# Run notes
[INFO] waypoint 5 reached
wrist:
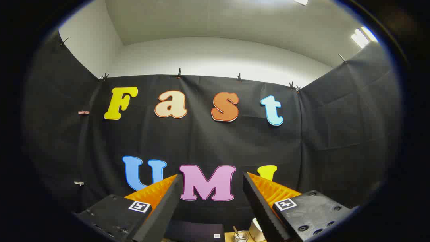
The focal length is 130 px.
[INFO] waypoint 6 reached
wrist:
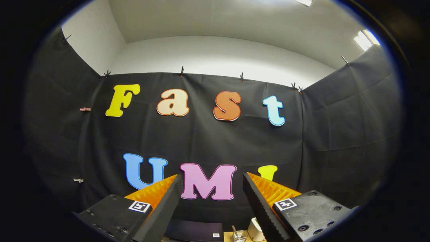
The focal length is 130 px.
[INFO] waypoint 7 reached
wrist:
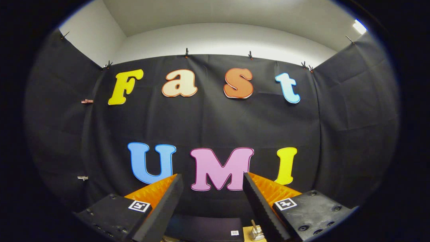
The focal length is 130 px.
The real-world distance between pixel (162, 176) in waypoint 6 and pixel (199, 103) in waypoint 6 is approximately 598 mm.
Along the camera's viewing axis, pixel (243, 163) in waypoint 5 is 747 mm out.
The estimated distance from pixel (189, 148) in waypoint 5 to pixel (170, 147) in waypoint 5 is 123 mm.
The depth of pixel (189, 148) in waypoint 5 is 753 mm.
